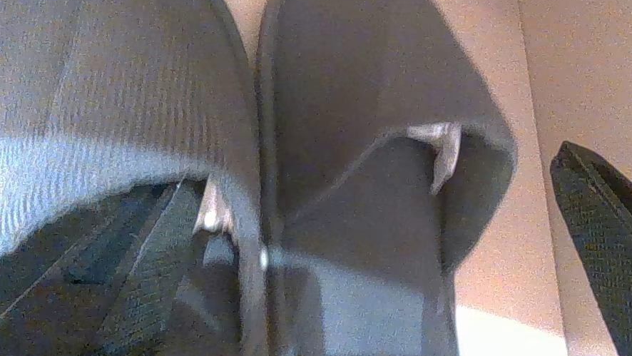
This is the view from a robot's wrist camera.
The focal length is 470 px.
lens-to-point at (527, 313) distance (millimetres) = 259
distance from camera to the point at (509, 309) (millimetres) = 254
the point at (247, 5) depth estimate (millimetres) = 259
the point at (506, 259) depth estimate (millimetres) = 267
